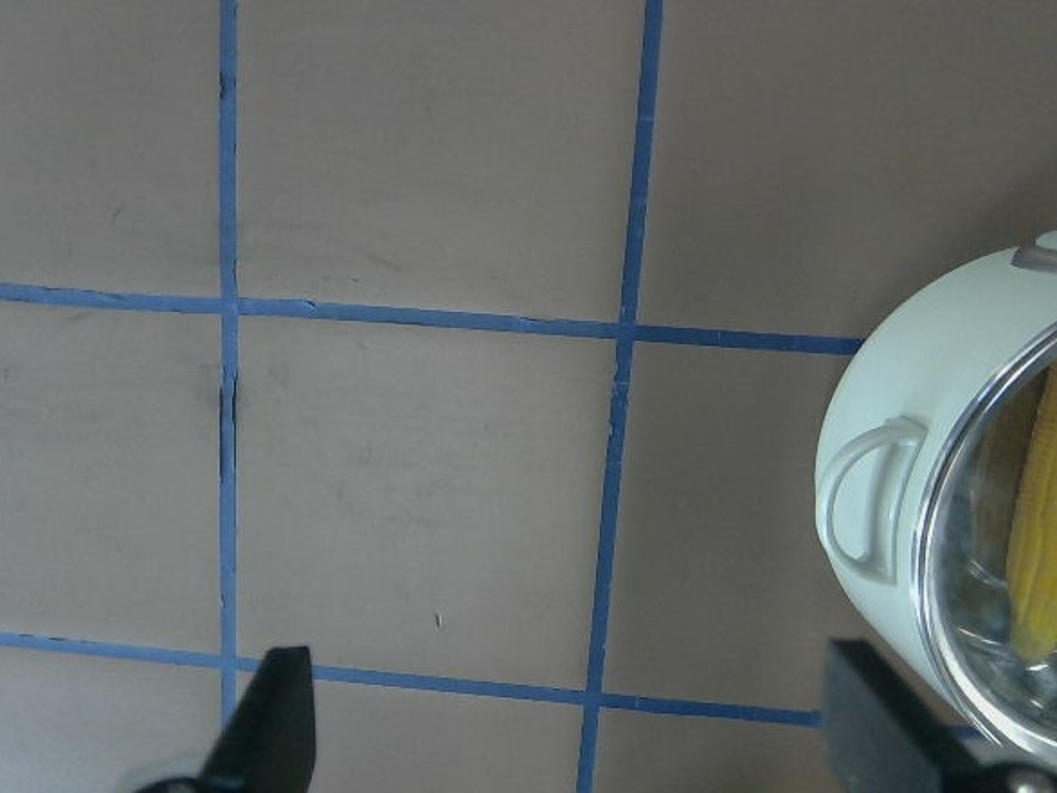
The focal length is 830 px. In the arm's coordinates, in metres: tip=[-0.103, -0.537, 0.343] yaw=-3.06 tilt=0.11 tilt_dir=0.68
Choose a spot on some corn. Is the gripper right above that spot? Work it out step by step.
Corn: pixel (1038, 545)
Where the gripper would land: (567, 365)
Error right in the picture ≈ 0.237 m
Error up in the picture ≈ -0.079 m
Picture right, in the arm's axes = (cos(yaw), sin(yaw)) = (cos(-3.06), sin(-3.06)) = (-0.997, -0.082)
Picture up, in the arm's axes = (-sin(yaw), cos(yaw)) = (0.082, -0.997)
Move = error right * picture right + error up * picture up = 0.237 * (-0.997, -0.082) + (-0.079) * (0.082, -0.997) = (-0.243, 0.059) m
Target = tip + move = (-0.103, -0.537) + (-0.243, 0.059) = (-0.346, -0.478) m
Length of the move = sqrt((-0.243)^2 + 0.059^2) = 0.250 m
Lined up (within 0.02 m)? 0.250 >= 0.02, so no
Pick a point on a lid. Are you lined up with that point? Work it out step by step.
Lid: pixel (989, 586)
Where the gripper would land: (567, 365)
Error right in the picture ≈ 0.221 m
Error up in the picture ≈ -0.106 m
Picture right, in the arm's axes = (cos(yaw), sin(yaw)) = (cos(-3.06), sin(-3.06)) = (-0.997, -0.082)
Picture up, in the arm's axes = (-sin(yaw), cos(yaw)) = (0.082, -0.997)
Move = error right * picture right + error up * picture up = 0.221 * (-0.997, -0.082) + (-0.106) * (0.082, -0.997) = (-0.229, 0.088) m
Target = tip + move = (-0.103, -0.537) + (-0.229, 0.088) = (-0.332, -0.449) m
Length of the move = sqrt((-0.229)^2 + 0.088^2) = 0.245 m
Lined up (within 0.02 m)? 0.245 >= 0.02, so no
